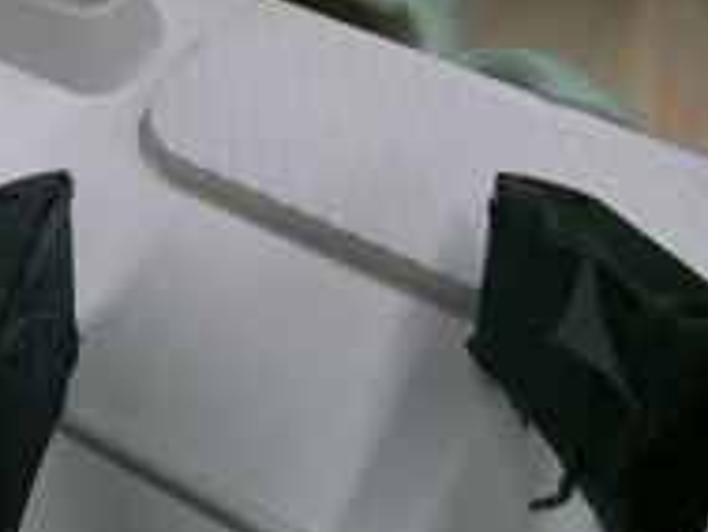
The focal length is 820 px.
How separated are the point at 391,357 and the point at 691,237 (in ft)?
0.14

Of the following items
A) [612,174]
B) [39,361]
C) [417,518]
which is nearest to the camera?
[39,361]

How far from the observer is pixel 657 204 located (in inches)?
4.81

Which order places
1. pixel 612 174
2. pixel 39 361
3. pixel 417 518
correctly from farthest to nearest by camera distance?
pixel 612 174, pixel 417 518, pixel 39 361

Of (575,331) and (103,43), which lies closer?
(575,331)

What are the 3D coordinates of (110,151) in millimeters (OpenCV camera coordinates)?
(-37, -18, 121)

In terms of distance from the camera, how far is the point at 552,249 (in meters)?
0.09

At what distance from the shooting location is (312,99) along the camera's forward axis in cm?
12.7

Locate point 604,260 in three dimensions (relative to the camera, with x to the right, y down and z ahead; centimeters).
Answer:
(2.2, -0.1, 7.9)

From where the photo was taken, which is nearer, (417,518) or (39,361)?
(39,361)

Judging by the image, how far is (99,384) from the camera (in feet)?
0.33

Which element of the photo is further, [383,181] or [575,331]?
[383,181]

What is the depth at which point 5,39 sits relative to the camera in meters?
0.12

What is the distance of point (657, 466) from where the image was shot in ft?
0.25

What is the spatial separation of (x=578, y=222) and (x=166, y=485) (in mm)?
55

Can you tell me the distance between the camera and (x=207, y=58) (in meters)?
0.13

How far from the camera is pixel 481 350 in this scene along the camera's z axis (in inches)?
4.30

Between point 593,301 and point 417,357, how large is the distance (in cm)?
3.5

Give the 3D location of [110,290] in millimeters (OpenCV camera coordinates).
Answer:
(-33, 3, 109)

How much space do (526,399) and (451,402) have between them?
1.8 centimetres

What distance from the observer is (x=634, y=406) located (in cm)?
7.5

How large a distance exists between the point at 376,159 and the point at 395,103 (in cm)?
1.2

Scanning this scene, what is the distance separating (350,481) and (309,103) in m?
0.06
